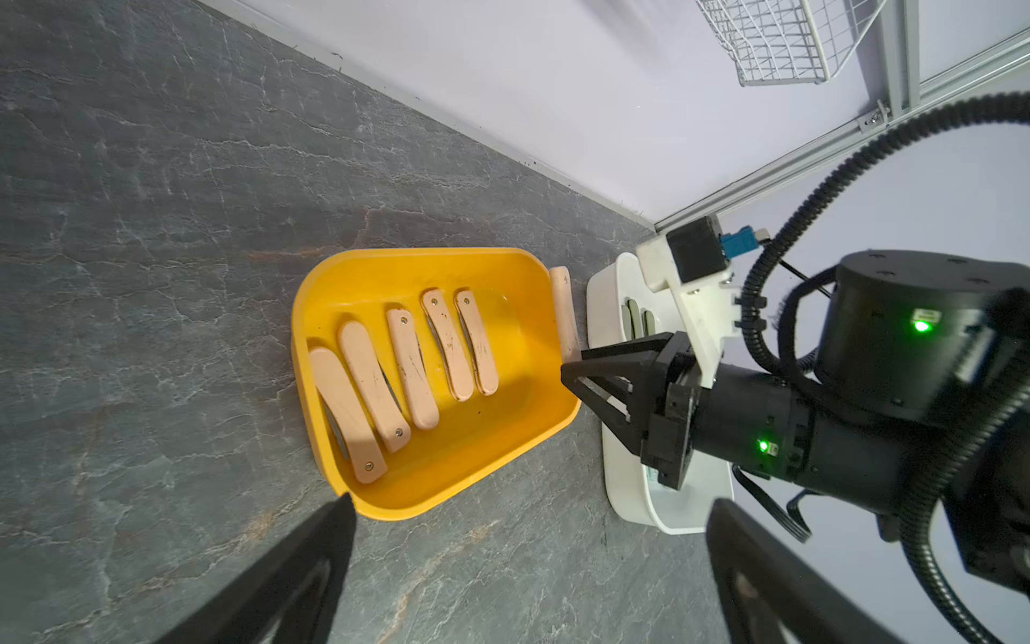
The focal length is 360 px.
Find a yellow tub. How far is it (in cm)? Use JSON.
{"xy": [362, 283], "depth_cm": 27.8}
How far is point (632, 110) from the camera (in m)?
0.512
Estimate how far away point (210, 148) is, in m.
0.260
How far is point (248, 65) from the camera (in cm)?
29.4
